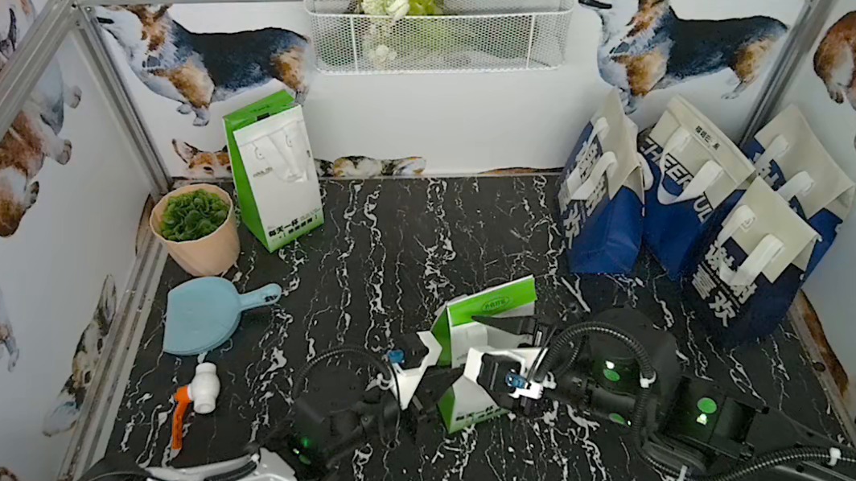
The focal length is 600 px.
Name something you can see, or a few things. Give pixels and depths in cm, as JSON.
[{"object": "green white takeout bag", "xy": [271, 154], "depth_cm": 97.0}, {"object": "small white orange bottle", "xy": [203, 392], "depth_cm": 91.0}, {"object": "terracotta pot with plant", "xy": [196, 222], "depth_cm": 103.6}]
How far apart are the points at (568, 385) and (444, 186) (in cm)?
68.4
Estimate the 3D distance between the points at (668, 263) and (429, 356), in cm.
58.5
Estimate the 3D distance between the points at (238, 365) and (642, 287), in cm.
70.5
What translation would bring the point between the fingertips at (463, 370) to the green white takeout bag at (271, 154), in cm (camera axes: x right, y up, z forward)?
-29.9, 30.5, 18.3
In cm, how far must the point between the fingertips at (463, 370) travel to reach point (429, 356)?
11.9
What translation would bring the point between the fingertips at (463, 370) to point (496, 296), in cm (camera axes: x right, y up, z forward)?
3.7, 10.2, -4.8
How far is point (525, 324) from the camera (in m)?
0.629
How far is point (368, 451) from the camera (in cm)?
88.5
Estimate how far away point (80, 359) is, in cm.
97.0
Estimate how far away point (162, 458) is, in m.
0.882
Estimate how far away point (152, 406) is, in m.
0.933
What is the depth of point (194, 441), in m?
0.902
